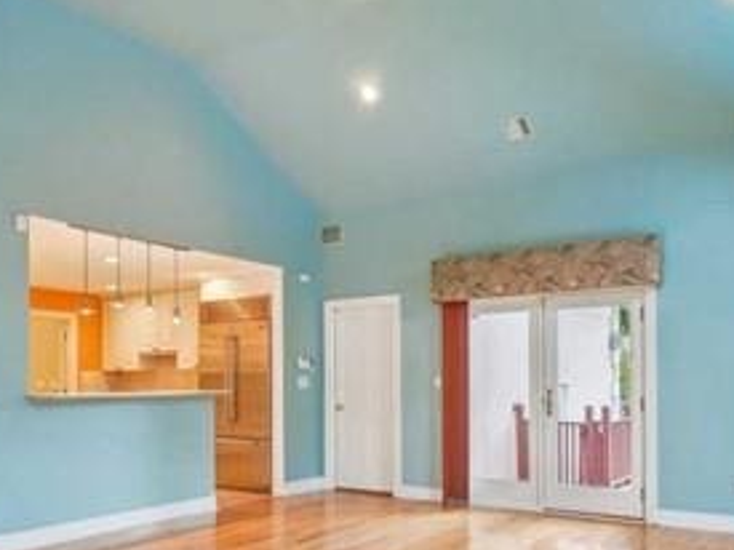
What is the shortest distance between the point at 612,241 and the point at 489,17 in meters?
2.04

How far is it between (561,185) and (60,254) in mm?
4686

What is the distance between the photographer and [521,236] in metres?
6.83

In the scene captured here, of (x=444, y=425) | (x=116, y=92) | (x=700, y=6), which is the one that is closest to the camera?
(x=700, y=6)

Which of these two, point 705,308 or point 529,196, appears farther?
point 529,196

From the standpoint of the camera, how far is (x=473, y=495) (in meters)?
6.70

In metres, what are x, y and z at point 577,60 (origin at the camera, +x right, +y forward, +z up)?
(1.53, 5.64, 1.51)

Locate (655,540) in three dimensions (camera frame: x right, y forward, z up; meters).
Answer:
(2.11, 5.15, -1.96)

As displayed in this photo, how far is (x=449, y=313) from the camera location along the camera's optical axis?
7.15 meters

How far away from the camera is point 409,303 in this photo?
24.3 ft

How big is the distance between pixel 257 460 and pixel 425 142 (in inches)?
142

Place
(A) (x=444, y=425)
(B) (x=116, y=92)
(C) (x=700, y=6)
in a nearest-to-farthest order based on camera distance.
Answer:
(C) (x=700, y=6) < (B) (x=116, y=92) < (A) (x=444, y=425)

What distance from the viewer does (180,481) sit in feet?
19.9

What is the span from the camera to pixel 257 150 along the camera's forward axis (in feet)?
24.0

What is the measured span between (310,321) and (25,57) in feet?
12.2

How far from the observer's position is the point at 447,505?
21.8 ft

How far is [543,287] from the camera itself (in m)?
6.45

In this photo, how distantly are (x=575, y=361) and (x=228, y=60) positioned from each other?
392 cm

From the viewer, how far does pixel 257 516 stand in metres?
6.07

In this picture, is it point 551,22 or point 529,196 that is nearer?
point 551,22

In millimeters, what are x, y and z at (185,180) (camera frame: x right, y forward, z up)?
(-1594, 6473, 785)

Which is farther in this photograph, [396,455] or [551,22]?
[396,455]

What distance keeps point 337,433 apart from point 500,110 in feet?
12.1
